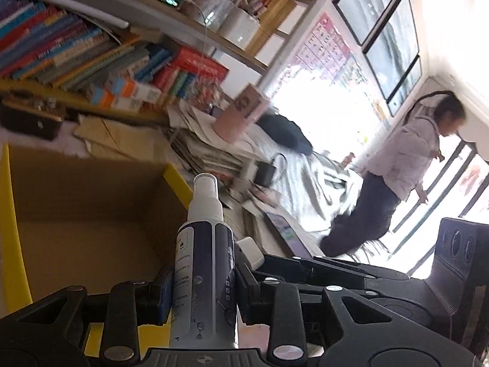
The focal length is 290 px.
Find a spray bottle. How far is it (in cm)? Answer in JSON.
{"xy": [204, 318], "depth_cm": 10.4}
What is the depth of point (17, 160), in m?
0.27
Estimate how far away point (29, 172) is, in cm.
28.8
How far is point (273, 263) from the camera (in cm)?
21.4
